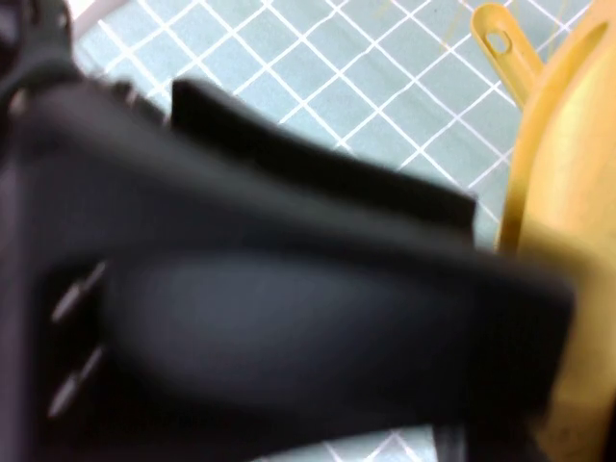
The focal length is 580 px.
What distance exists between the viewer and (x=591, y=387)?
0.084 m

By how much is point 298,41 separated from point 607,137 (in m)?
0.442

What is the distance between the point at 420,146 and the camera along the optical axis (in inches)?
17.80

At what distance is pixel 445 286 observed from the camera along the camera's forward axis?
0.071 m

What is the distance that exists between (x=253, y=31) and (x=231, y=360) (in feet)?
1.529

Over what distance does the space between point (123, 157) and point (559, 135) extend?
0.185 ft

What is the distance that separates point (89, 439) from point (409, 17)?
18.55 inches

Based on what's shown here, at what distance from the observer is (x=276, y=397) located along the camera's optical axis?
7.1cm

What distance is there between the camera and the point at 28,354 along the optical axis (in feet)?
0.227

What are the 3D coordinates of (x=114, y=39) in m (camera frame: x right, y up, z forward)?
(-0.167, 0.178, 0.512)

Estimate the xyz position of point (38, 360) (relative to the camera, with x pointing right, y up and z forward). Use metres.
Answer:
(-0.032, -0.014, 0.069)

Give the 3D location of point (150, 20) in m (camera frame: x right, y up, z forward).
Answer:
(-0.136, 0.195, 0.513)

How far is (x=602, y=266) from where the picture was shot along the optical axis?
0.078 m

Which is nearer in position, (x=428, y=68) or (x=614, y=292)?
(x=614, y=292)

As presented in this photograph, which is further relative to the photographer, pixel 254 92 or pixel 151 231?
pixel 254 92

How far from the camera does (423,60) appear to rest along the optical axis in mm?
470

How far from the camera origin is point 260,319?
69mm

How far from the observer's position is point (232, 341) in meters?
0.069

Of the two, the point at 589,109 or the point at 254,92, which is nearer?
the point at 589,109

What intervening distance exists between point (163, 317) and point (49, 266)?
14 millimetres
